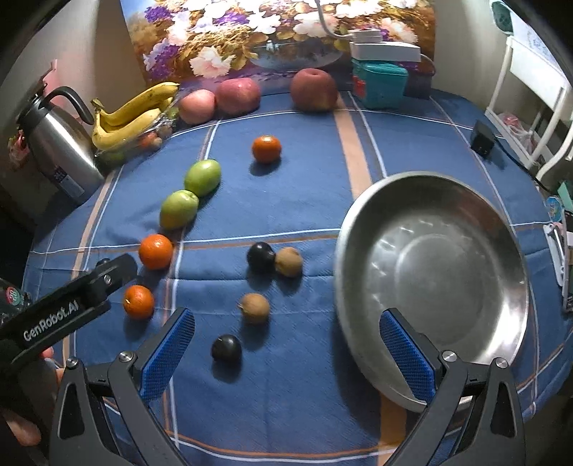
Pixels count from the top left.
Estimate how far from the lens the teal box at column 379, row 83 is. Use inches.

10

how wide would u say the small dark fruit at column 261, row 254 is
Use inches.

1

distance from camera to the small dark fruit at column 261, row 254 in inches?

7

